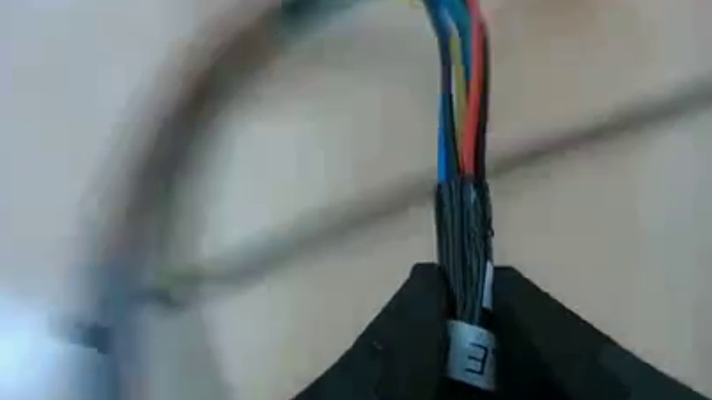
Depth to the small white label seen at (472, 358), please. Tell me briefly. From the lens, the small white label seen at (472, 358) is about 8.6 centimeters away.
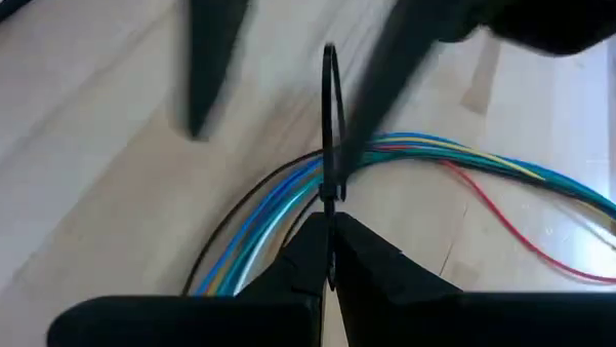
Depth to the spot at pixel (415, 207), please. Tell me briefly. From the lens, the spot at pixel (415, 207) is about 18.6 centimeters away.
